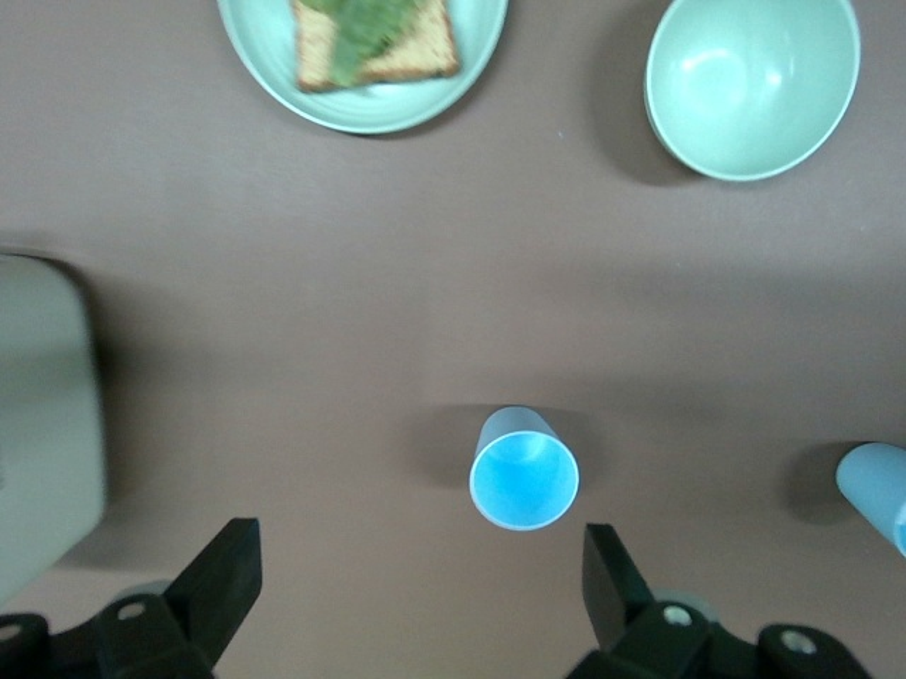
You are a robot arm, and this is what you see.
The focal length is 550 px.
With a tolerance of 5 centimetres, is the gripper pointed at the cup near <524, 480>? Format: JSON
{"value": false}
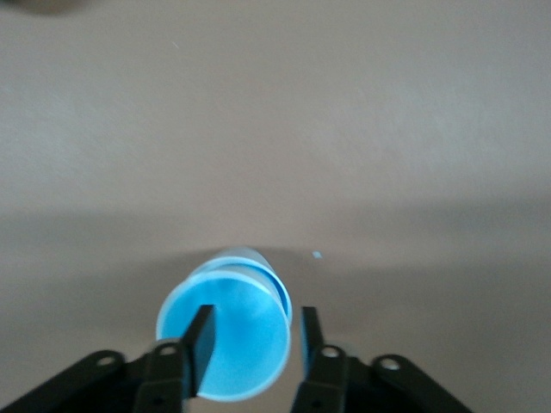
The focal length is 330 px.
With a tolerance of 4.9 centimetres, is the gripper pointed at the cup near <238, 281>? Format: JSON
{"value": true}
